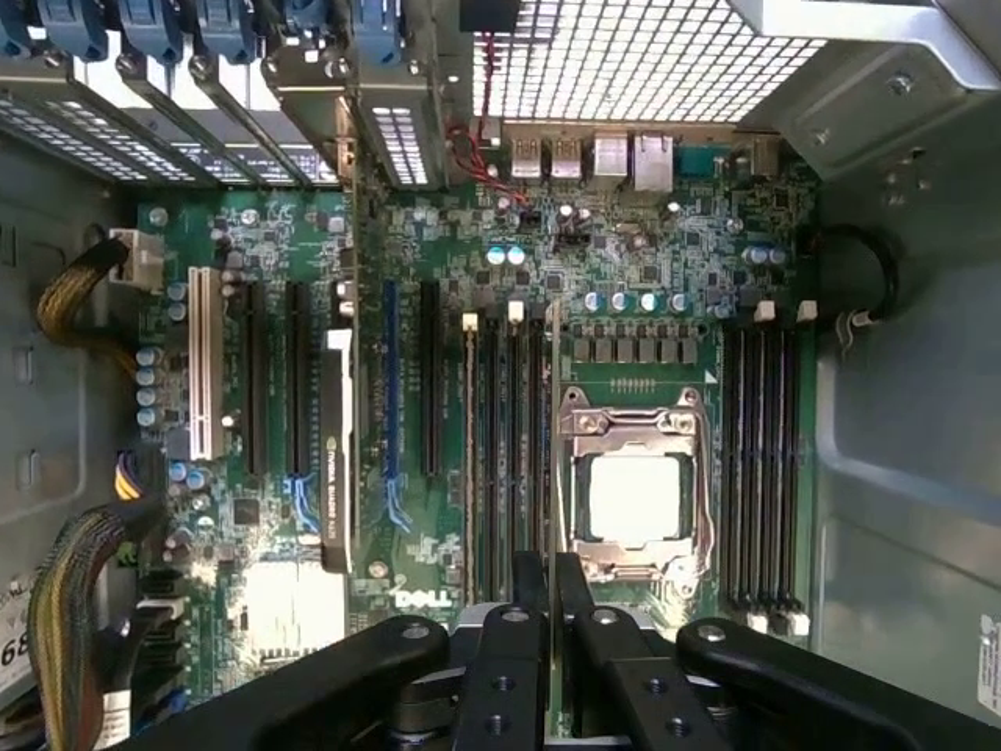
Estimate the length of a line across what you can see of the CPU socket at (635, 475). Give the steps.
Real span: about 8.2 cm
Endpoints: (633, 408), (640, 578)
Span in the image = sqrt((640 - 633)^2 + (578 - 408)^2) = 170 px
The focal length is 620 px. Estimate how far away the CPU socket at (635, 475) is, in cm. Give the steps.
Depth = focal length * real span / span in the image = 620 * 8.2 / 170 = 29.9 cm
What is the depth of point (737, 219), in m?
0.294
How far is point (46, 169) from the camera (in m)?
0.234
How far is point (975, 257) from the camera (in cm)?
20.5
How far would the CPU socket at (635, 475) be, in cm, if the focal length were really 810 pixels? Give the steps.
Depth = focal length * real span / span in the image = 810 * 8.2 / 170 = 39.1 cm
